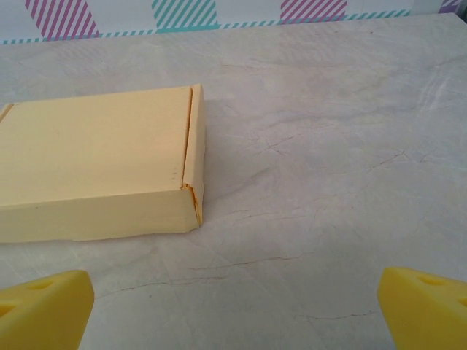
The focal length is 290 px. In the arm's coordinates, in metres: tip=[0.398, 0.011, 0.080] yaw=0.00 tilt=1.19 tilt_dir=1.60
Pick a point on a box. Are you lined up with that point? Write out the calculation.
Box: pixel (99, 167)
Where the gripper would land, going straight down: (243, 335)
Error right in the picture ≈ -0.081 m
Error up in the picture ≈ 0.080 m
Picture right, in the arm's axes = (cos(yaw), sin(yaw)) = (cos(0.00), sin(0.00)) = (1.000, 0.000)
Picture up, in the arm's axes = (-sin(yaw), cos(yaw)) = (0.000, 1.000)
Move = error right * picture right + error up * picture up = -0.081 * (1.000, 0.000) + 0.080 * (0.000, 1.000) = (-0.081, 0.080) m
Goal = tip + move = (0.398, 0.011) + (-0.081, 0.080) = (0.317, 0.091) m
Distance to move = sqrt((-0.081)^2 + 0.080^2) = 0.114 m
Lined up (within 0.02 m)? 0.114 >= 0.02, so no
